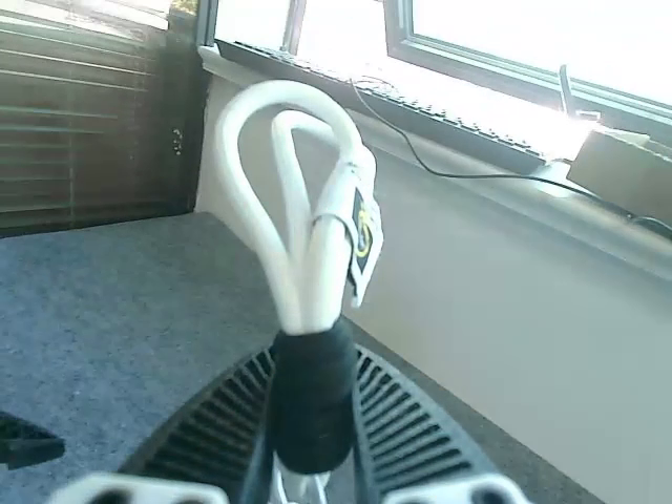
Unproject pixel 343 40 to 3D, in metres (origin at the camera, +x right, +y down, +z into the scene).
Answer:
(-0.010, -0.452, 1.012)

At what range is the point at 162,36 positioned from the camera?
698 mm

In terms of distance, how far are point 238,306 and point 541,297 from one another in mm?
361

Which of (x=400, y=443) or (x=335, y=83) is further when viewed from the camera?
(x=335, y=83)

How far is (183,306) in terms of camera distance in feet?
1.909

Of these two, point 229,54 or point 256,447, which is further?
point 229,54

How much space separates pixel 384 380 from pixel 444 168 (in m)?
0.396

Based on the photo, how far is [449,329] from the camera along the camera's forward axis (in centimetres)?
55.2

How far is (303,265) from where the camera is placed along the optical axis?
0.308ft

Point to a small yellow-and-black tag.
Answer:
(364, 237)

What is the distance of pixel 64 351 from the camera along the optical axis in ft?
1.553

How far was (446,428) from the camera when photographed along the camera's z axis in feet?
0.301

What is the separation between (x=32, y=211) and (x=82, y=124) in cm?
14.3

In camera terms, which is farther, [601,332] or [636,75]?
[636,75]

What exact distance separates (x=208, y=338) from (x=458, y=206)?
0.318m

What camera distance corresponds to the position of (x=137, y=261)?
64.1 cm

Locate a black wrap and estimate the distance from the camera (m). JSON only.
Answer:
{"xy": [309, 404], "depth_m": 0.099}

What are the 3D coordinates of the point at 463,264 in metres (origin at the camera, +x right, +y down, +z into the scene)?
(0.128, 0.013, 0.525)

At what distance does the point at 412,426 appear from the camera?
0.307 feet
